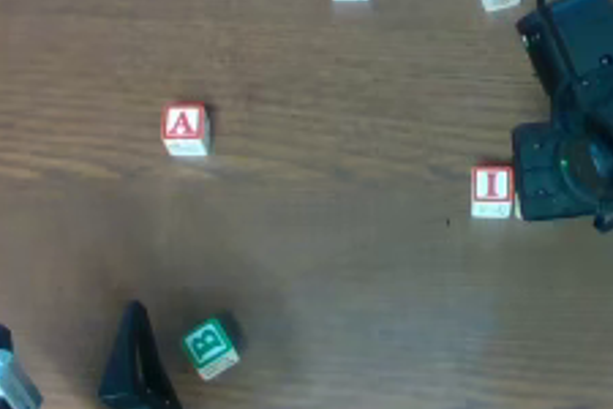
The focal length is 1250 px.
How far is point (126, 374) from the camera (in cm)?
68.7
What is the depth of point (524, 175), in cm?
83.6
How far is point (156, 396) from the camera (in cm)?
73.1
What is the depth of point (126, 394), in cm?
67.7
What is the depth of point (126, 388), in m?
0.679
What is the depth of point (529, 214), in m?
0.836
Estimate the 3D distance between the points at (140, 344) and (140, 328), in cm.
1.0
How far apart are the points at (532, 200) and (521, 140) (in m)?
0.041
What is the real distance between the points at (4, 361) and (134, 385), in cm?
12.8
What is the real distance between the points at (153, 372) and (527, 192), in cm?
27.1
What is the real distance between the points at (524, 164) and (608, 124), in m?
0.178
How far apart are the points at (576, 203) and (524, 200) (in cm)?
3.5
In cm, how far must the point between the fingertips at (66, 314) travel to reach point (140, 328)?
5.1
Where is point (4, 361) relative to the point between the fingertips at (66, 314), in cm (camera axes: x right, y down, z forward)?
-4.1, 2.9, 0.9
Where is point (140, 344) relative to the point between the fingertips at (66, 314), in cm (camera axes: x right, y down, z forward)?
4.8, 1.7, -1.5
